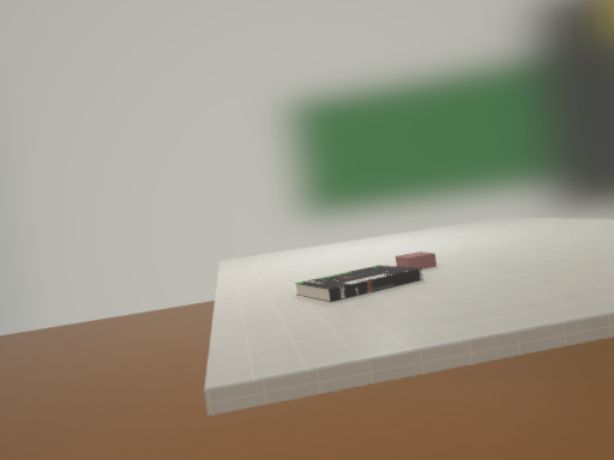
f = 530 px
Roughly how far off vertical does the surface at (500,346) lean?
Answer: ~0 deg
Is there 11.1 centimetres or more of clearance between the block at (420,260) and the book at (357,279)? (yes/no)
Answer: no
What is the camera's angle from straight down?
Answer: ~87 deg
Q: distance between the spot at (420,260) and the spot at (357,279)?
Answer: ~22.5 centimetres
